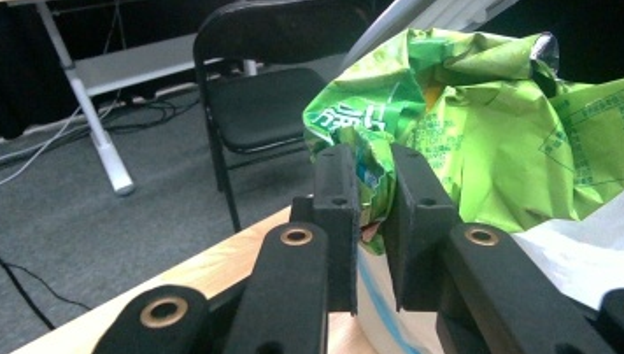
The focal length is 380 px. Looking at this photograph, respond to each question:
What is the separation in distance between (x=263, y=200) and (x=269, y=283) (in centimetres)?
136.4

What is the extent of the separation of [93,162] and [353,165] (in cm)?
181.9

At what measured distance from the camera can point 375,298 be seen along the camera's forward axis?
300 mm

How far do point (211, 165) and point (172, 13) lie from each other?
2.311ft

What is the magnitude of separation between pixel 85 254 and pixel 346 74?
140.0 centimetres

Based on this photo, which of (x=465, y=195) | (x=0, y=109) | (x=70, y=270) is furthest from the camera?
(x=0, y=109)

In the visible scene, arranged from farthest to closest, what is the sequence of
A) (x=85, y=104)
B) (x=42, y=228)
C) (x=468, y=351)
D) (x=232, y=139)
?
(x=85, y=104)
(x=42, y=228)
(x=232, y=139)
(x=468, y=351)

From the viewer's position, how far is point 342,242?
0.081 m

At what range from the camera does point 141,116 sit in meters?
1.907

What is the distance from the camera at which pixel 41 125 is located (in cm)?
179.8

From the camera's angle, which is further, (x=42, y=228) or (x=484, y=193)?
(x=42, y=228)

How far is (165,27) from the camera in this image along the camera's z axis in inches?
66.67

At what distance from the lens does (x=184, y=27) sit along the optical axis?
5.688 ft

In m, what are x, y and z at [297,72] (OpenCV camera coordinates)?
(-0.048, -0.346, 1.258)

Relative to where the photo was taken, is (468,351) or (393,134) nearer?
(468,351)

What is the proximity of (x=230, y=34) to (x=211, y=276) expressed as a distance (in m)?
0.534

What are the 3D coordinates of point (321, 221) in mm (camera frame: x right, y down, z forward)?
(2, 9, 80)

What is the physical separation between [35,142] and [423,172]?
6.833ft

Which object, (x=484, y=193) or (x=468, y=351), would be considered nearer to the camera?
(x=468, y=351)

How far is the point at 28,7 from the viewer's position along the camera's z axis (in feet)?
4.994

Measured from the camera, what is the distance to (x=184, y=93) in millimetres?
2061

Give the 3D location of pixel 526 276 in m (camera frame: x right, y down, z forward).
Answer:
(0.035, 0.016, 0.061)

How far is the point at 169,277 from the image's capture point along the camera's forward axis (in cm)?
46.1
